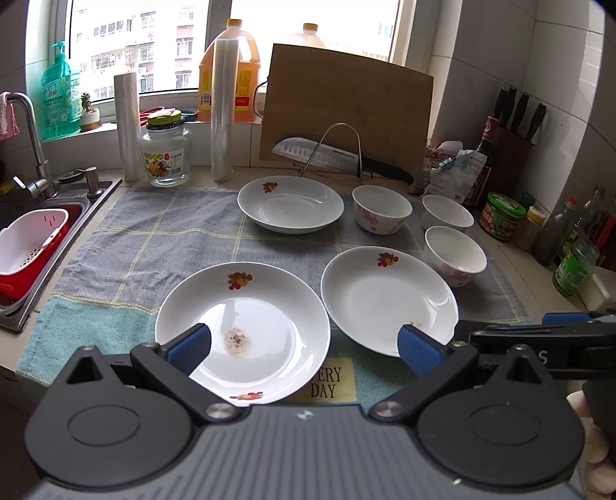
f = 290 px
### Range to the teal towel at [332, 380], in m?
0.28m

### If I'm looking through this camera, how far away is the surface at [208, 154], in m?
0.62m

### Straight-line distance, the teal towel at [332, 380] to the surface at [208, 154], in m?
0.56m

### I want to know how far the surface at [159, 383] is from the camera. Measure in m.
0.07m

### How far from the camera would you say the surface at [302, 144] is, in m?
0.54m

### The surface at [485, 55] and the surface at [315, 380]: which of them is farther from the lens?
the surface at [485, 55]

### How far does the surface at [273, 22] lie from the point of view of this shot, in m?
0.53m

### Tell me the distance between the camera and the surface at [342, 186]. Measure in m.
0.61m

